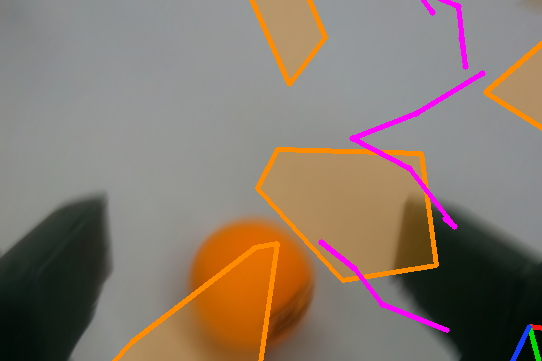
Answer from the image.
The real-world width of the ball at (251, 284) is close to 4 centimeters.
